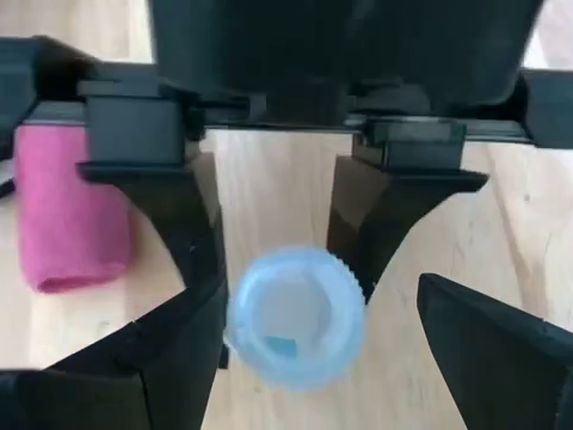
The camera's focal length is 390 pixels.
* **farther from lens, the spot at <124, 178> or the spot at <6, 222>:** spot at <6, 222>
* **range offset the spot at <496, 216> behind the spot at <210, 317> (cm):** 9.7
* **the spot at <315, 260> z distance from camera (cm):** 8.7
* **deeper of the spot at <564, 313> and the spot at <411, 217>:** spot at <564, 313>
